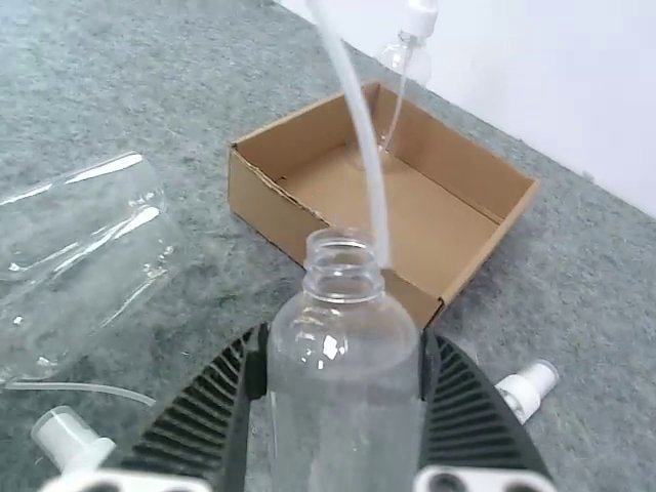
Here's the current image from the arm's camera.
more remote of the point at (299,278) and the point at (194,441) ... The point at (299,278)
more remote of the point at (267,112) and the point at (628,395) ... The point at (267,112)
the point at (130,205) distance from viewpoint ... 30 cm
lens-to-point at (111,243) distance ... 28 cm
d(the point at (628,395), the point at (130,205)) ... 35 cm
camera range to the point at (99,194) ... 30 cm
